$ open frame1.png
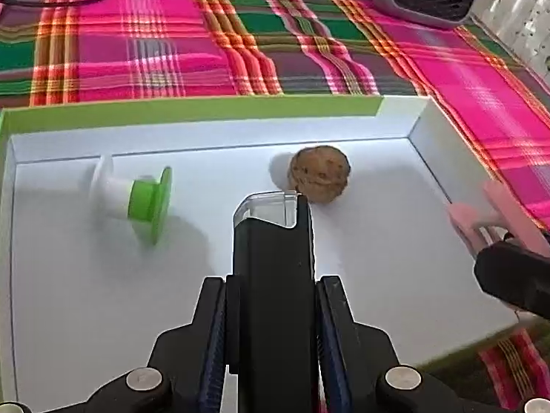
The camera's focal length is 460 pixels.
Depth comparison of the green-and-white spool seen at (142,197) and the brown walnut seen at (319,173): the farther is the brown walnut.
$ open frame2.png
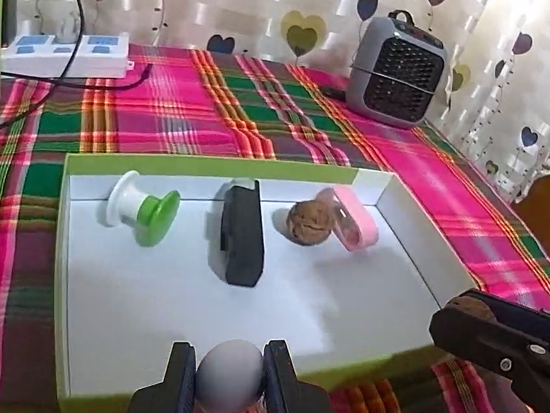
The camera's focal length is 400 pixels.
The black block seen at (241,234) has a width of 2.4 centimetres.
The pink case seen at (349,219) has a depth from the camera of 25.7 centimetres.
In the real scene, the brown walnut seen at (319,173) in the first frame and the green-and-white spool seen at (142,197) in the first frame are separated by 8.4 centimetres, point to point.
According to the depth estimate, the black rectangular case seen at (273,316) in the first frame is 10.5 centimetres from the camera.
